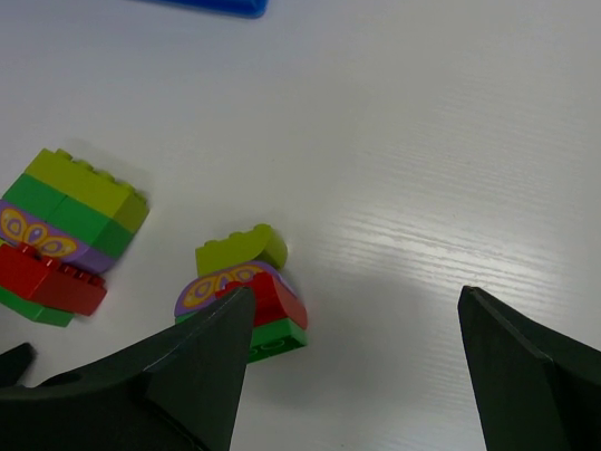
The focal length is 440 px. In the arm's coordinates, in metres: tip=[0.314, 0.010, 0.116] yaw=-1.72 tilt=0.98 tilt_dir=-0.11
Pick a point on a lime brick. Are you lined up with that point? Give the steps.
Lime brick: at (91, 186)
Spot straight below the gripper: (371, 293)
Offset right in the image ≈ -0.165 m
Offset up in the image ≈ 0.064 m
Image right, in the arm's axes = (cos(yaw), sin(yaw)) = (cos(-1.72), sin(-1.72)) = (-0.149, -0.989)
Image up, in the arm's axes = (-sin(yaw), cos(yaw)) = (0.989, -0.149)
Move = offset right × image right + offset up × image up = -0.165 × (-0.149, -0.989) + 0.064 × (0.989, -0.149) = (0.088, 0.154) m
Goal = tip + move = (0.314, 0.010) + (0.088, 0.154) = (0.402, 0.164) m
Distance to move = √(0.088² + 0.154²) = 0.177 m
Lined up (within 0.02 m)? 0.177 ≥ 0.02, so no
